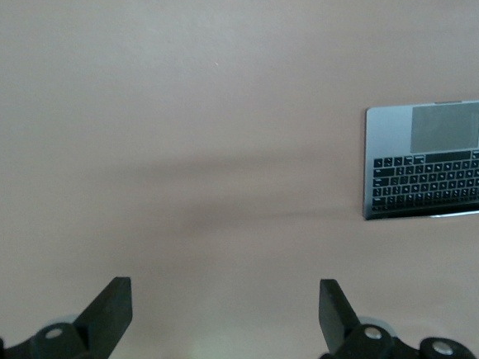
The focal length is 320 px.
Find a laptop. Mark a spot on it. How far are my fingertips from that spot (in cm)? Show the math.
Where the fingertips would meet: pixel (226, 285), depth ≈ 16.4 cm
Laptop: pixel (438, 156), depth ≈ 58.1 cm
Ahead = object depth - fingertip depth = 58.1 - 16.4 = 41.7 cm
Right of the fingertips ≈ 36.0 cm
Down from the fingertips ≈ -7.7 cm
Straight-line distance = sqrt(ahead^2 + right^2 + down^2) = sqrt(41.7^2 + 36.0^2 + (-7.7)^2) = 55.6 cm
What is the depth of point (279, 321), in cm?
62.9
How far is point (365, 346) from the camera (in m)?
0.097
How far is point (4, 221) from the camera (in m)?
0.522
